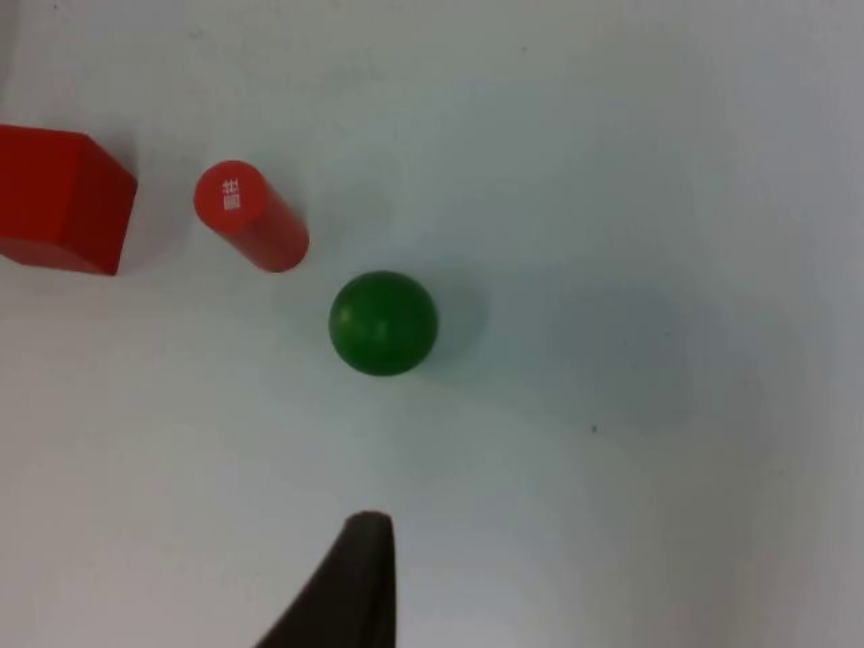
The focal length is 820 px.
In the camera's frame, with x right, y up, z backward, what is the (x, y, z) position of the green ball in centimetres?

(-1.8, 1.0, -31.9)

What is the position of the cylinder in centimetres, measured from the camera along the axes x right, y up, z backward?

(-6.8, 5.0, -31.2)

